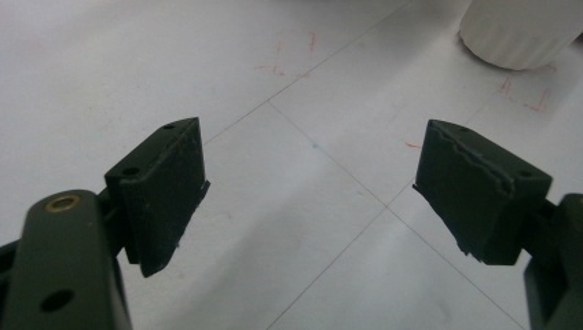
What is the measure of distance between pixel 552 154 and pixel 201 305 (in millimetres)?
198

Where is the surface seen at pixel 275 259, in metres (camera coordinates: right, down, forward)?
(-0.007, 0.043, 0.137)

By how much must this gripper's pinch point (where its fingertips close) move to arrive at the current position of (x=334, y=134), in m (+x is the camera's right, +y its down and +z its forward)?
(0.020, -0.013, 0.063)

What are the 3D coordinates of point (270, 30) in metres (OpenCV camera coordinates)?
(-0.015, -0.096, 0.212)

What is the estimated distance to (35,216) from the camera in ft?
0.214

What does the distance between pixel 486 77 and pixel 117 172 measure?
21.5 cm

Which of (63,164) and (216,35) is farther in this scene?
(216,35)

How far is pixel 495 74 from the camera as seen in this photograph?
0.636 feet

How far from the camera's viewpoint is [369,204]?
151 millimetres

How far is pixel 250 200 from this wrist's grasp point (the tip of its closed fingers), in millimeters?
55

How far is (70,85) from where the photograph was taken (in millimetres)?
186

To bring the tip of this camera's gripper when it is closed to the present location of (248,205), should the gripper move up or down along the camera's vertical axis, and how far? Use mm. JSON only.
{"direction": "down", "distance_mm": 25}

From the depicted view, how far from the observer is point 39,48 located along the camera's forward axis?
0.661ft

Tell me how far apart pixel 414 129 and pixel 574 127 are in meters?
0.093

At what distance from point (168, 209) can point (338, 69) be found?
0.150m

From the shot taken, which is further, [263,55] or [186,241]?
[263,55]

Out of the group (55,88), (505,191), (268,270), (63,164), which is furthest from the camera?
(55,88)

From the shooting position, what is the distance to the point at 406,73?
7.64 inches

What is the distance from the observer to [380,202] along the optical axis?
0.151 metres

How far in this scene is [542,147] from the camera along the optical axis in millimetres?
166

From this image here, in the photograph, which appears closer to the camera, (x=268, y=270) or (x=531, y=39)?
(x=268, y=270)

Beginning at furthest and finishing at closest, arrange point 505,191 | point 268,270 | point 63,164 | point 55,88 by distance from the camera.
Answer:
point 55,88
point 63,164
point 268,270
point 505,191

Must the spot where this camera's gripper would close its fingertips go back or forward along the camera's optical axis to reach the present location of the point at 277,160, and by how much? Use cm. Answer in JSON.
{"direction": "forward", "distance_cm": 5.4}

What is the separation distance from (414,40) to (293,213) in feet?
0.500

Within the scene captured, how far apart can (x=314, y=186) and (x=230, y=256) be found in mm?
54

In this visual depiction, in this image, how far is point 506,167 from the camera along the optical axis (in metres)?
0.071

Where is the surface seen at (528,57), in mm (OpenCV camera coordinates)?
(143, -65, 178)
